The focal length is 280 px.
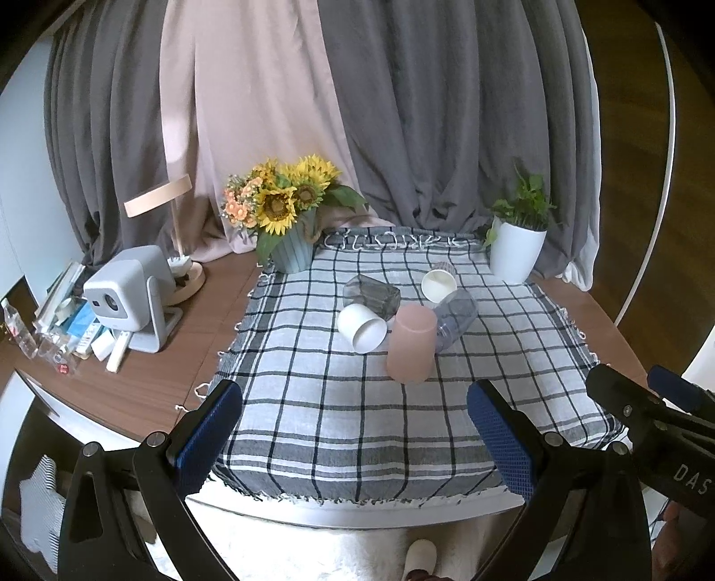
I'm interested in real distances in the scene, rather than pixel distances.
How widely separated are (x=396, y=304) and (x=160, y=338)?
472 millimetres

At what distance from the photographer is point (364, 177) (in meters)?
0.708

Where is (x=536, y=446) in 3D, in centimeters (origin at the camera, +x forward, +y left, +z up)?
(6.2, -5.6, -4.4)

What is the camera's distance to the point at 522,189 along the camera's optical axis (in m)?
0.478

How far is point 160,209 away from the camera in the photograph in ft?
2.312

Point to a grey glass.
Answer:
(371, 295)

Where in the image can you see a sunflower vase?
(290, 242)

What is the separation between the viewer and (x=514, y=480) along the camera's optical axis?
0.063 m

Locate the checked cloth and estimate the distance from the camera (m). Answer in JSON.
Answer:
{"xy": [358, 402], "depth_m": 0.377}

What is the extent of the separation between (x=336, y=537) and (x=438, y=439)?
77.1cm

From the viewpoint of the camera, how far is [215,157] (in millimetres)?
566

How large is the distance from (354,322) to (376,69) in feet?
1.808

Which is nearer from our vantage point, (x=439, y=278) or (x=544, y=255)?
(x=439, y=278)

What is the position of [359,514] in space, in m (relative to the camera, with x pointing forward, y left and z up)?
(0.434, -0.011, -0.426)

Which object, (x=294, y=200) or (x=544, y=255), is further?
(x=544, y=255)

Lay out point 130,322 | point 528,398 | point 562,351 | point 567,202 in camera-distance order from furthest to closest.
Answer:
1. point 567,202
2. point 562,351
3. point 130,322
4. point 528,398

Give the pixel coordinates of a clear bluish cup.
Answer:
(456, 317)

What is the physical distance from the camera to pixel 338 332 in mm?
495

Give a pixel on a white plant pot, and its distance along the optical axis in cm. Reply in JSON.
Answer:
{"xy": [514, 252], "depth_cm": 55.1}

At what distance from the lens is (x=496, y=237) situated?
569 mm

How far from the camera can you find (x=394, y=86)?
492 mm

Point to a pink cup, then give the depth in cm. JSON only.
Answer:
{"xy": [411, 344], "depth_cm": 35.6}

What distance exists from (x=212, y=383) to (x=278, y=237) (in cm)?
29.7
